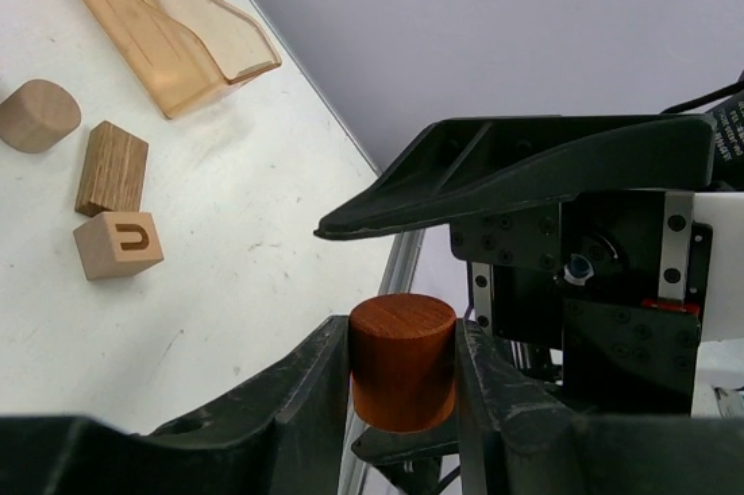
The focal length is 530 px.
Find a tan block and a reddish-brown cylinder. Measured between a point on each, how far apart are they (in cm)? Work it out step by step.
Tan block: at (118, 242), depth ≈ 28.5 cm
Reddish-brown cylinder: at (403, 390), depth ≈ 13.5 cm
Difference across the image ≈ 16.6 cm
Depth difference = 28.5 − 13.5 = 15.0 cm
Total distance = √(difference across the image² + depth difference²) = √(16.6² + 15.0²) = 22.4 cm
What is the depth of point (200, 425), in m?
0.073
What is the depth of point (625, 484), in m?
0.031
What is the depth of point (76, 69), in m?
0.329
